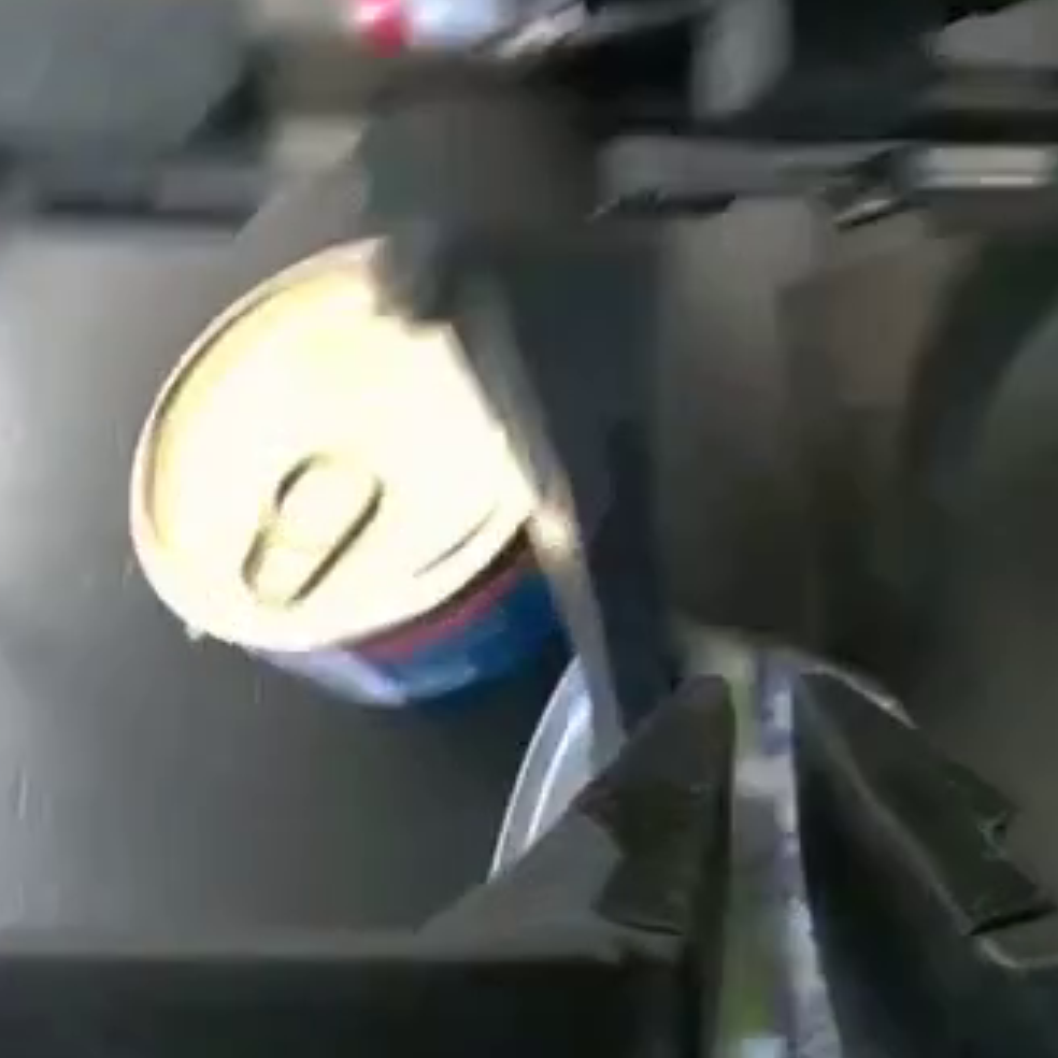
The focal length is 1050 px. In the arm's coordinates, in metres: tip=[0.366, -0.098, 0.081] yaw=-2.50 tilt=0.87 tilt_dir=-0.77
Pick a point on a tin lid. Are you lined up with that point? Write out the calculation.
Tin lid: at (330, 488)
Spot straight below the gripper: (830, 886)
Offset right in the image ≈ -0.082 m
Offset up in the image ≈ 0.062 m
Image right, in the arm's axes = (cos(yaw), sin(yaw)) = (cos(-2.50), sin(-2.50)) = (-0.801, -0.598)
Image up, in the arm's axes = (-sin(yaw), cos(yaw)) = (0.598, -0.801)
Move = offset right * image right + offset up * image up = -0.082 * (-0.801, -0.598) + 0.062 * (0.598, -0.801) = (0.103, -0.001) m
New position = tip + move = (0.366, -0.098) + (0.103, -0.001) = (0.469, -0.099) m
Distance to move = sqrt(0.103^2 + (-0.001)^2) = 0.103 m
Lined up (within 0.02 m)? 0.103 >= 0.02, so no
